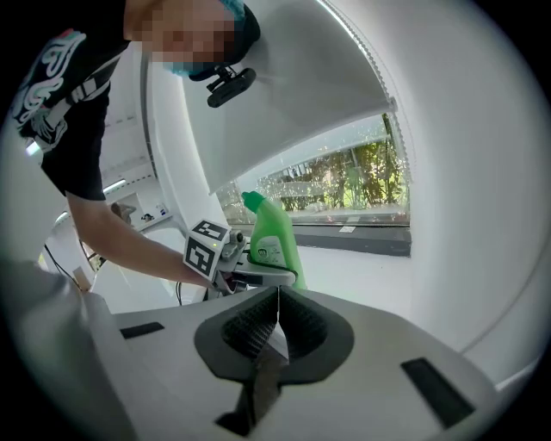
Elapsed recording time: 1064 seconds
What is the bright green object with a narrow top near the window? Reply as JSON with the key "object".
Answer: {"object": "bottle"}
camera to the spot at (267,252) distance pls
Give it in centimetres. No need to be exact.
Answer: Approximately 21cm.
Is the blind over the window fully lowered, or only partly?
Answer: Partly lowered
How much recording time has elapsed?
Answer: The elapsed recording time is 1064 seconds.
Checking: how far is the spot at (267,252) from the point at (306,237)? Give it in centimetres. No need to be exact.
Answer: About 28cm apart.
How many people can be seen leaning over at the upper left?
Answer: One person
